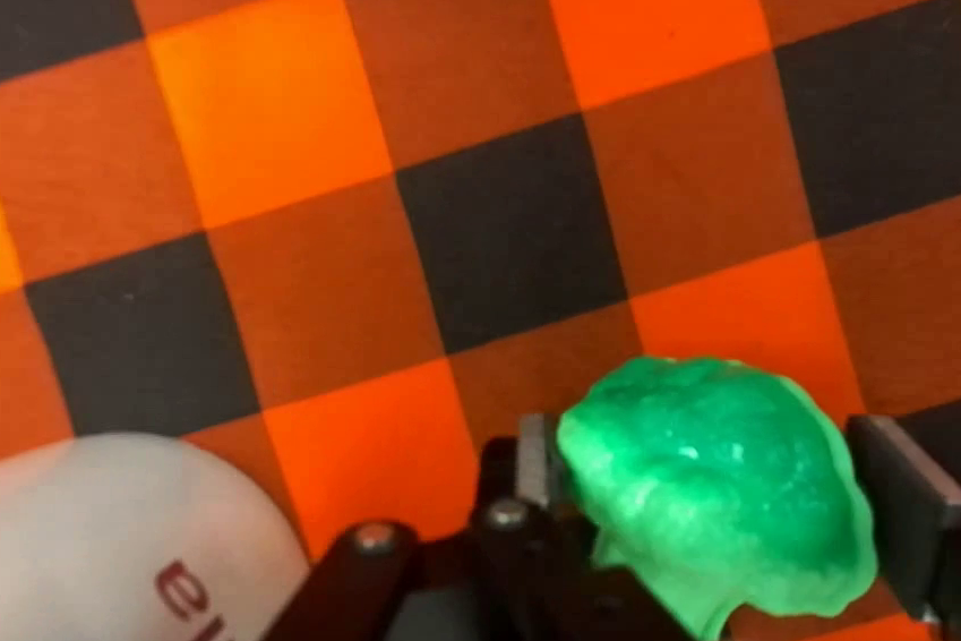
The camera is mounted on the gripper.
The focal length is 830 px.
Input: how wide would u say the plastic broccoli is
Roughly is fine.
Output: Close to 43 mm.
